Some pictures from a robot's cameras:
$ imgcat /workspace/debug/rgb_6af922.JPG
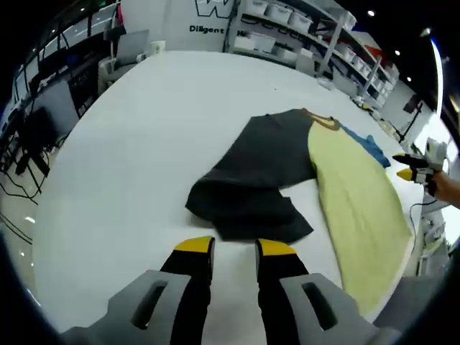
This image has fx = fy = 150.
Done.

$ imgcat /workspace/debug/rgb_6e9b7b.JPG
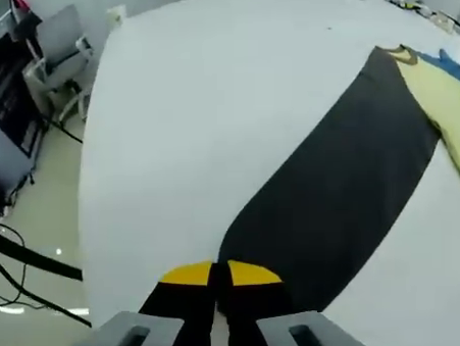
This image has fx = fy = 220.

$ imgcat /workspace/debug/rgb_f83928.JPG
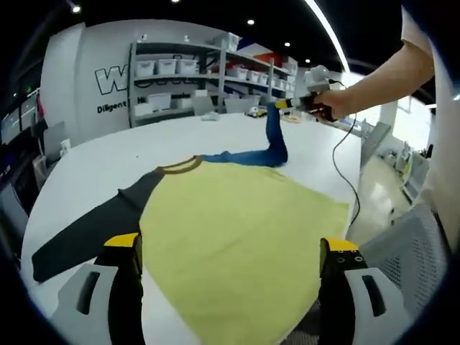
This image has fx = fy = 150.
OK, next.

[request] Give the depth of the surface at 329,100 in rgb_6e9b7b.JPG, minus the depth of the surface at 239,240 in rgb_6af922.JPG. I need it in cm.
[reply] 10.3cm
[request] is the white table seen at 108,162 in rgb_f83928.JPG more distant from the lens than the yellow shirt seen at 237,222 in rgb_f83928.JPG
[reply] yes
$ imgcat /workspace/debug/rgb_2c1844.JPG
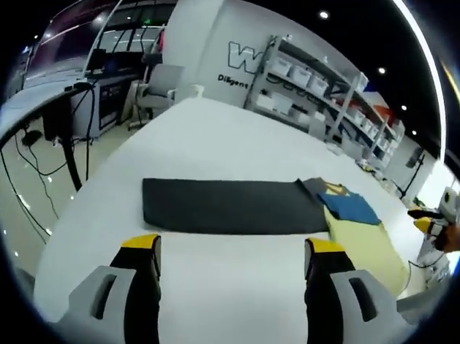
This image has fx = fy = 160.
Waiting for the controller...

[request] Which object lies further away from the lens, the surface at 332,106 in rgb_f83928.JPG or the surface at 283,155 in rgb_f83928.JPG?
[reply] the surface at 283,155 in rgb_f83928.JPG
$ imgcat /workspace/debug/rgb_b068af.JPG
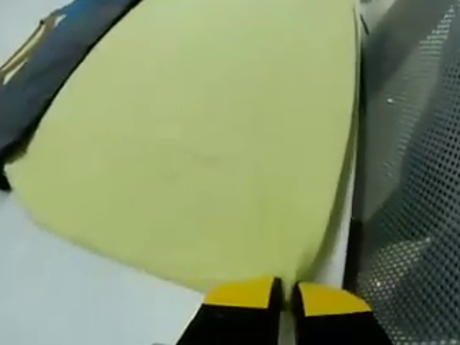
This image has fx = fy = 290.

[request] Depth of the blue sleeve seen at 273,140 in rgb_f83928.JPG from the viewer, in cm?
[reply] 45.6cm
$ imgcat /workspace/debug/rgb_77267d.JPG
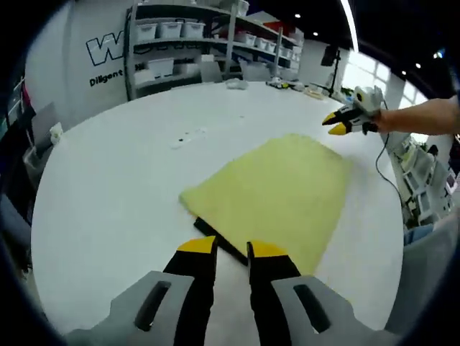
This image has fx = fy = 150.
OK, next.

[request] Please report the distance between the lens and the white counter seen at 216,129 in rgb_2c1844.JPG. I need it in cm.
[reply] 48.6cm
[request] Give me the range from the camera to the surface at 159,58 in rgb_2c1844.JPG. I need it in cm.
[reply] 165.8cm
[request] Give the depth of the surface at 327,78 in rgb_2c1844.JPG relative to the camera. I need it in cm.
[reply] 220.8cm
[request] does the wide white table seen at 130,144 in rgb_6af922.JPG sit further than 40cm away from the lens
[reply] no
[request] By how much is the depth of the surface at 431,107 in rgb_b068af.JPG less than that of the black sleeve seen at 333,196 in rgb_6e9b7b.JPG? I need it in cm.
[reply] 3.3cm
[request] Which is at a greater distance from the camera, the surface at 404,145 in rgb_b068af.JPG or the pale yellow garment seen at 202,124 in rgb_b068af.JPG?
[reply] the pale yellow garment seen at 202,124 in rgb_b068af.JPG
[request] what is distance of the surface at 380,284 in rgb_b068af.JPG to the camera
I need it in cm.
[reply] 13.0cm
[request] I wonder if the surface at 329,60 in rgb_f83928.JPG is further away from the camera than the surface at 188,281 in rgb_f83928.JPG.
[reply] yes
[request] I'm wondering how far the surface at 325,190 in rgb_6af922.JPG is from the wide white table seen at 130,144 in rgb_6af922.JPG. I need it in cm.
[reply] 27.1cm
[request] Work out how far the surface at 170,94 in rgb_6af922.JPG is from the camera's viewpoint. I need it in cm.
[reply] 26.6cm
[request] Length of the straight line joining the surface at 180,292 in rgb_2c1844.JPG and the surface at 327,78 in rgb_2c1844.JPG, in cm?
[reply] 346.4cm
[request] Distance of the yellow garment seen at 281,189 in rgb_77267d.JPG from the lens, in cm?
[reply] 25.0cm
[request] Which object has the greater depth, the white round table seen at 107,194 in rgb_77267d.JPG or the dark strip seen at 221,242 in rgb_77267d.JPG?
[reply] the white round table
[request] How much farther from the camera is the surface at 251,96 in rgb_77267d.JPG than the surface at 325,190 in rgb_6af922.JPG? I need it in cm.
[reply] 55.1cm
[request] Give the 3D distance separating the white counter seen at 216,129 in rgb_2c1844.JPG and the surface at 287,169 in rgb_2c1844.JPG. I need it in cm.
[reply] 25.1cm
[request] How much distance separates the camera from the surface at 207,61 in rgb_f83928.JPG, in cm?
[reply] 252.1cm
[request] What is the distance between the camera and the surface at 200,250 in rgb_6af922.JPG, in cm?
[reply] 8.8cm
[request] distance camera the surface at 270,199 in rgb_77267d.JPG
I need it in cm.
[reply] 23.2cm
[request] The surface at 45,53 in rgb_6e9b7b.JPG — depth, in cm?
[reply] 118.4cm
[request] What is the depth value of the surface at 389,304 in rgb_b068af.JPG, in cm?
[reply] 11.8cm
